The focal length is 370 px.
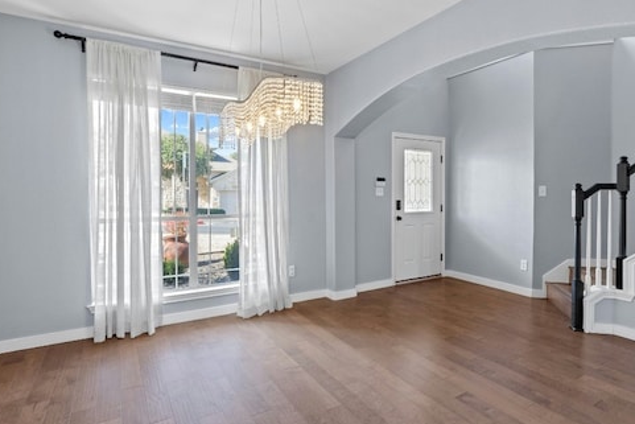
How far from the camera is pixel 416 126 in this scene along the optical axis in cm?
554

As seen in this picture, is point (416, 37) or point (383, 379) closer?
point (383, 379)

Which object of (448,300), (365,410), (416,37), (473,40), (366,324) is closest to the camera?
(365,410)

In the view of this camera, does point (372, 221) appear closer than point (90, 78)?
No

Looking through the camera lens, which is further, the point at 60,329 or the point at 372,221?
the point at 372,221

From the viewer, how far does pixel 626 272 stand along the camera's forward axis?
3197 millimetres

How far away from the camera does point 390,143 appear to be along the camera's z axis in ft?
17.3

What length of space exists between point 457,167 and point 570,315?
9.17 feet

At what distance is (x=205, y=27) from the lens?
11.2 ft

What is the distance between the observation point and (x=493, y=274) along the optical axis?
5.15 metres

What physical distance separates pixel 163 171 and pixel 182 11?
1533mm

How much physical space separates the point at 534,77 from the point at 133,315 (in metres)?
5.34

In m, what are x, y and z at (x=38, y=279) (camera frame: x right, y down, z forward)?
(-2.41, 0.58, 3.40)

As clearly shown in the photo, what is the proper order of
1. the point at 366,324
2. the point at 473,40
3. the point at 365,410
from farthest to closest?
1. the point at 366,324
2. the point at 473,40
3. the point at 365,410

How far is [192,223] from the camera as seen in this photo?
4.07m

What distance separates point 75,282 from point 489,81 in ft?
18.3

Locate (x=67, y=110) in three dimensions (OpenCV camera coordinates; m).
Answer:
(-2.22, -0.91, 3.46)

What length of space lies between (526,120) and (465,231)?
180 cm

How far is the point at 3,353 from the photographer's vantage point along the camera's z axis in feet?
10.8

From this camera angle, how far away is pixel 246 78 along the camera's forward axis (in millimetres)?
4090

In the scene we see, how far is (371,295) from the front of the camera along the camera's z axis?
4.89 meters

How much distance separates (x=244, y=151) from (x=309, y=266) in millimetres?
1615

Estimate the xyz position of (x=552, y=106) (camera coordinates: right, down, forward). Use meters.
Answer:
(3.04, -1.36, 4.61)
